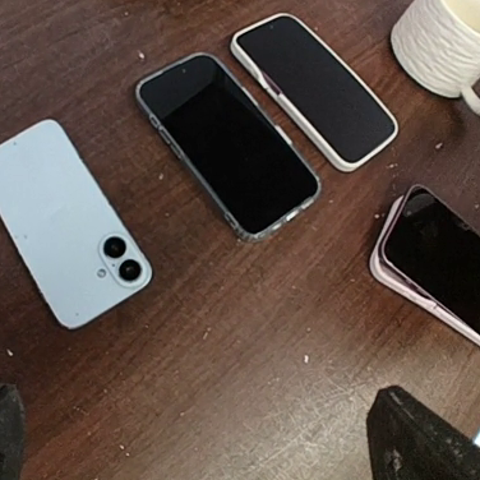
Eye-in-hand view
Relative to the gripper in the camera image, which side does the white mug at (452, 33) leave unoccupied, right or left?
left
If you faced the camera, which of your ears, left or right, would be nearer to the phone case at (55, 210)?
right
